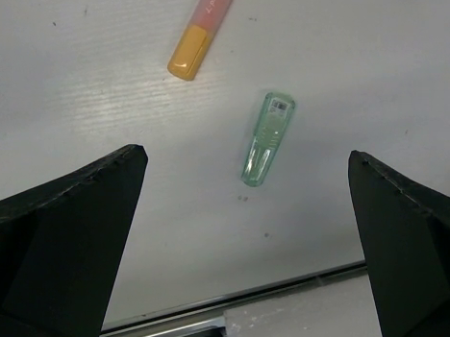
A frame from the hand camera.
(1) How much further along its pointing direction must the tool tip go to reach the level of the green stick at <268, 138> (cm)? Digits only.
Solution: 11.1
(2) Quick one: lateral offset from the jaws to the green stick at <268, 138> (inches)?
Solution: 0.5 right
